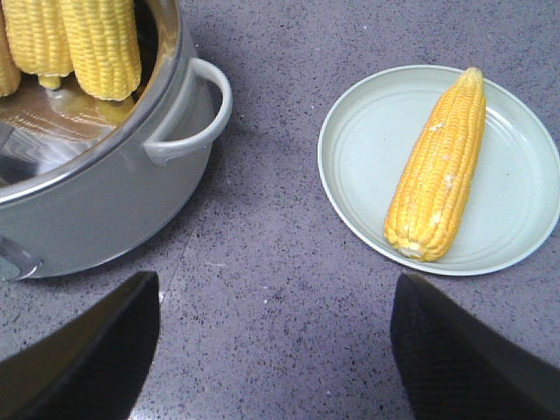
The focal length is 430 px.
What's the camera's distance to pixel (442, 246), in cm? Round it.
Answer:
31 cm.
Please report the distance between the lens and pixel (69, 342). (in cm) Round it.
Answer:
8 cm.
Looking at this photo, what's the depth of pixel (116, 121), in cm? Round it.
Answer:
37 cm.
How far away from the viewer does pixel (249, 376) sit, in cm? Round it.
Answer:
31 cm.
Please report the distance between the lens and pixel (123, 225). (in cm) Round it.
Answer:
29 cm.
